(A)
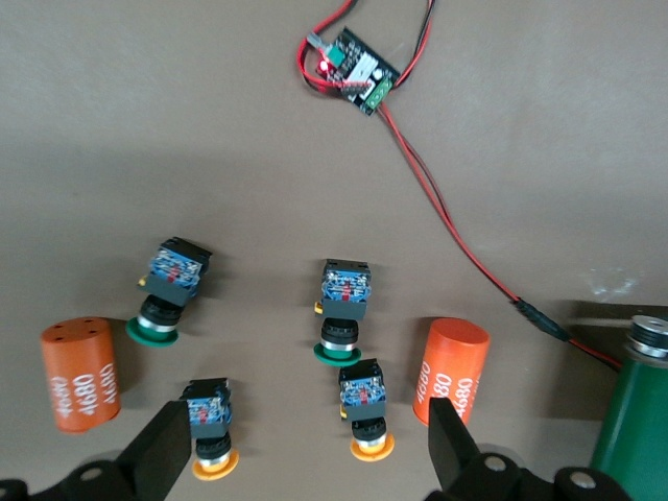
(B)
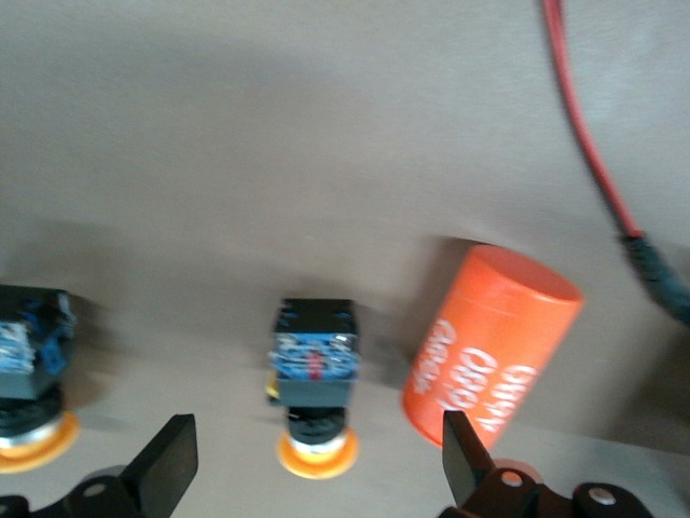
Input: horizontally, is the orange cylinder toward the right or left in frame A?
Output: Left.
